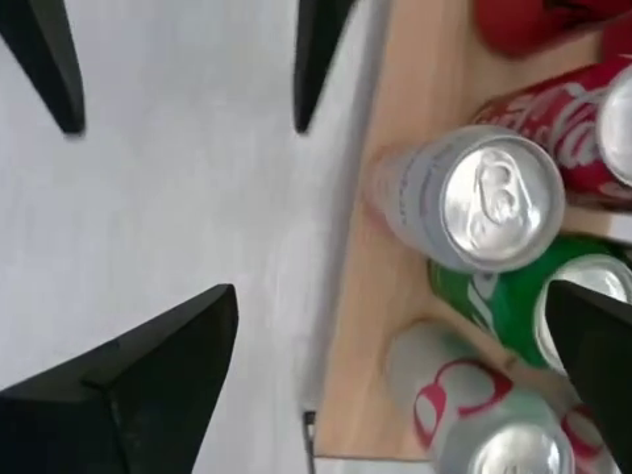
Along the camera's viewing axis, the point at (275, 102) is 31.3 centimetres out.
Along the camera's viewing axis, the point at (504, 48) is 25.7 centimetres out.
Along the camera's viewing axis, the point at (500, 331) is 19.6 centimetres out.
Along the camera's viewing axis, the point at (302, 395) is 35.1 centimetres out.
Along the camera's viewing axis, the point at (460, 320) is 30.0 centimetres out.
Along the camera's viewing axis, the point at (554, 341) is 9.8 centimetres out.
